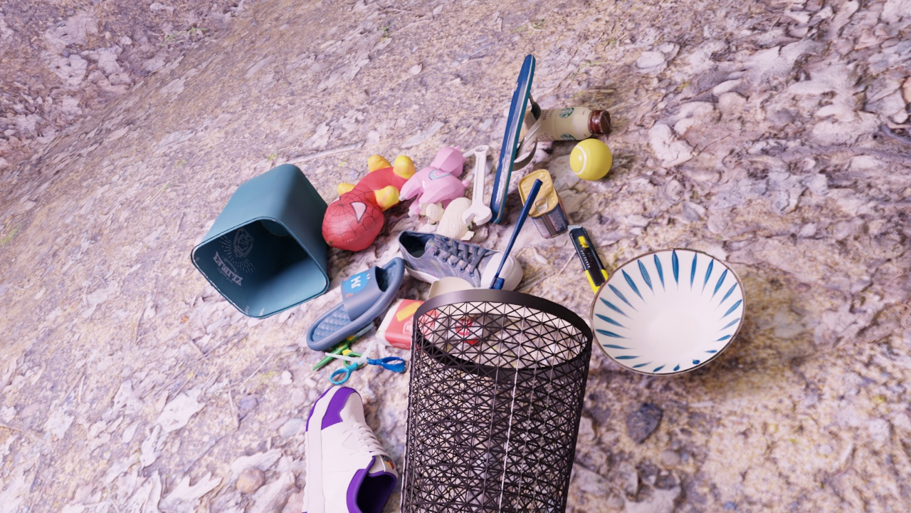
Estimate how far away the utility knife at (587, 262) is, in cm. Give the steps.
Edge pixels: (570, 225), (598, 288)
Real size parallel to the image plane ≈ 9.9 cm
Size in pixels = √((598 − 570)² + (288 − 225)²) = 69 px
Focal length ≈ 650 px
Depth = focal length × real size ÷ size in pixels = 650 × 9.9 ÷ 69 = 93.3 cm
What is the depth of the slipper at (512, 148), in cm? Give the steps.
Edge pixels: (533, 55), (491, 219)
Real size parallel to the image plane ≈ 27.9 cm
Size in pixels = √((533 − 491)² + (219 − 55)²) = 169 px
Depth = focal length × real size ÷ size in pixels = 650 × 27.9 ÷ 169 = 107.3 cm
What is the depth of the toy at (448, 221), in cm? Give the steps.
Edge pixels: (422, 209), (468, 209)
Real size parallel to the image plane ≈ 7.6 cm
Size in pixels = 468 − 422 = 46 px
Depth = focal length × real size ÷ size in pixels = 650 × 7.6 ÷ 46 = 107.4 cm
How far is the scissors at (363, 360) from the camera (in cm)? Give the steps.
Edge pixels: (329, 377), (405, 362)
Real size parallel to the image plane ≈ 11.7 cm
Size in pixels = √((405 − 329)² + (377 − 362)²) = 77 px
Depth = focal length × real size ÷ size in pixels = 650 × 11.7 ÷ 77 = 98.8 cm
